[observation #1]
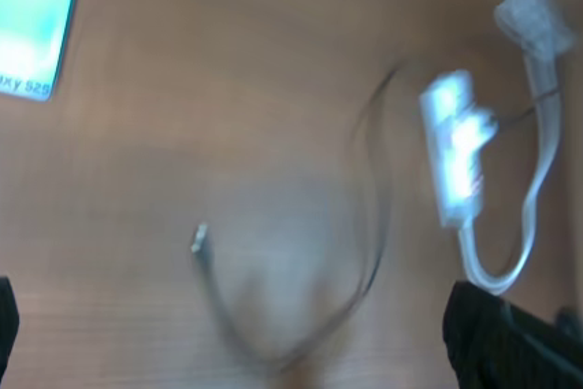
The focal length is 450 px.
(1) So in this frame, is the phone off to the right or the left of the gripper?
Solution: left
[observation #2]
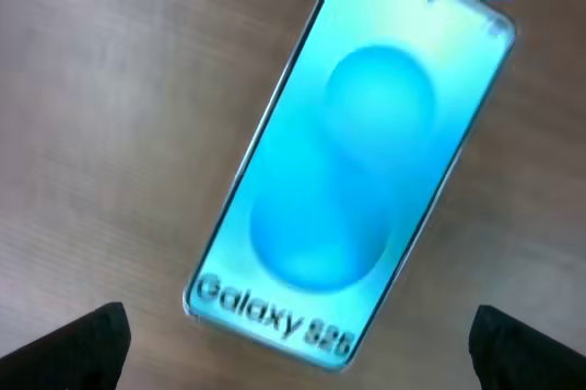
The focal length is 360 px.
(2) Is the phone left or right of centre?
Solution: right
